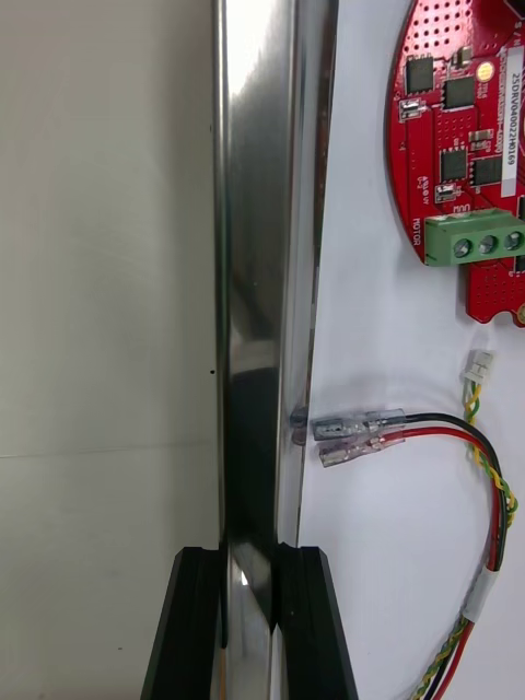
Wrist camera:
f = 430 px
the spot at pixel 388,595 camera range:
6.6 inches
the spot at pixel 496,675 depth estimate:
7.6 inches
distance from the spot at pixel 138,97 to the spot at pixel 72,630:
7.2 inches
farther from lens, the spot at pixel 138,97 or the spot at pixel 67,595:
The spot at pixel 67,595
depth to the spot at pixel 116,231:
4.4 inches
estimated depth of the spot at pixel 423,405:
5.4 inches
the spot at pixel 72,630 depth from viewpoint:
6.4 inches
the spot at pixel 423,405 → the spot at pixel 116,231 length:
4.1 inches
